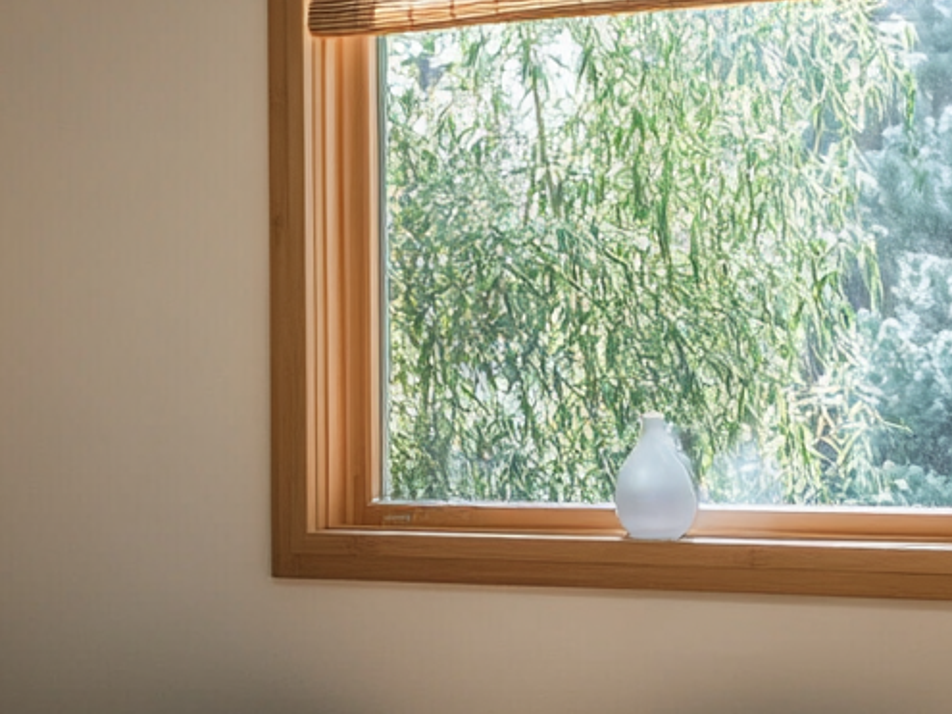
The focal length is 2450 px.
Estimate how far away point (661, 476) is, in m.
3.947
